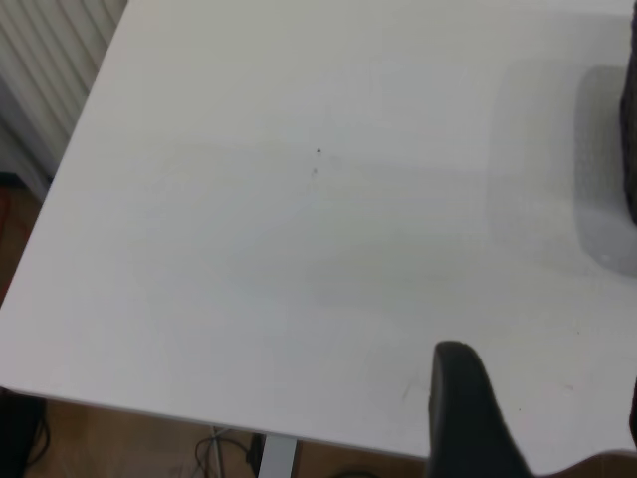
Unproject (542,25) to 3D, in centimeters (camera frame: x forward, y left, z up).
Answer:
(56.4, -19.9, 20.3)

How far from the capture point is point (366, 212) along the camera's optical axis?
1.600 feet

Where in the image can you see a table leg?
(274, 453)

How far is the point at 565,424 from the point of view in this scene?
1.342 feet

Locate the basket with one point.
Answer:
(629, 130)

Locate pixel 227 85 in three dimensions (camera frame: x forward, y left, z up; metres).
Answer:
(0.552, 0.088, 0.146)

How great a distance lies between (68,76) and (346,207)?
51.1 centimetres

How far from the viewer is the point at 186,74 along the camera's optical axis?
559mm

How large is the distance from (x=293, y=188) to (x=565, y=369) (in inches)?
9.69

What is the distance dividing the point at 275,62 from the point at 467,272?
0.861 ft

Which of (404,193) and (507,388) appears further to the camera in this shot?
(404,193)

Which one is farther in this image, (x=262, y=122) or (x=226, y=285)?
(x=262, y=122)

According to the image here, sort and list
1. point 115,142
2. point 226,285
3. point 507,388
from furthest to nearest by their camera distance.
point 115,142 → point 226,285 → point 507,388

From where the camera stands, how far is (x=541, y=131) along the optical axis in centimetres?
51.4

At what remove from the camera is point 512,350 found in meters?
0.43

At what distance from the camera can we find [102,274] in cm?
47.5

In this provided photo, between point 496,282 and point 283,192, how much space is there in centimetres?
18.2

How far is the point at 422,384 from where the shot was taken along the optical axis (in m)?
0.42

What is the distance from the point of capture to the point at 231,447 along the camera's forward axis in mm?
1108
